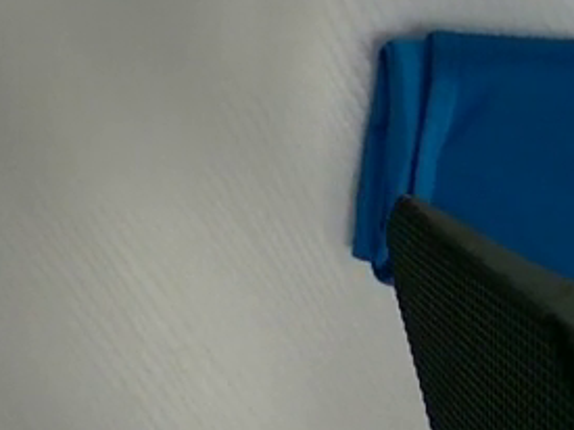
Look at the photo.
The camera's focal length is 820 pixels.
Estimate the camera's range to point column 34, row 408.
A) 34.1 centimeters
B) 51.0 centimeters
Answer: A
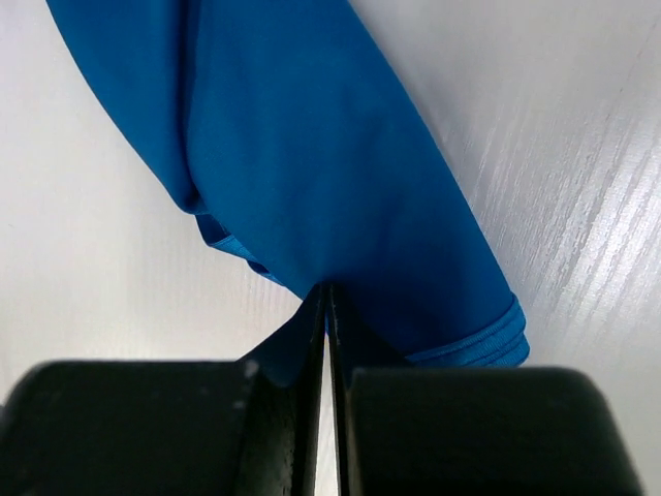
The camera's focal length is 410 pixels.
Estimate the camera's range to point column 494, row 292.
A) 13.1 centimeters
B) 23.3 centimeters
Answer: A
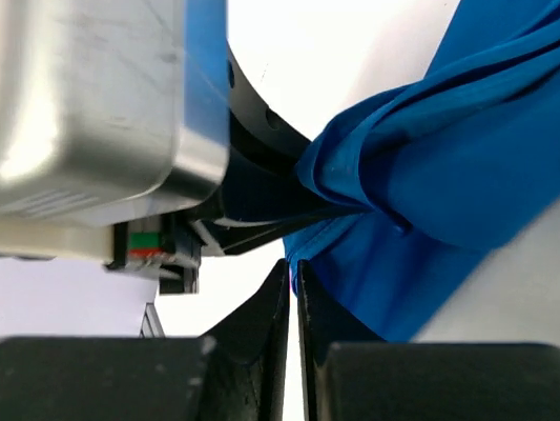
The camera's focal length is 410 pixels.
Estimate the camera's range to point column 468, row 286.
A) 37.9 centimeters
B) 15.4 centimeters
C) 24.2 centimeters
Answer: B
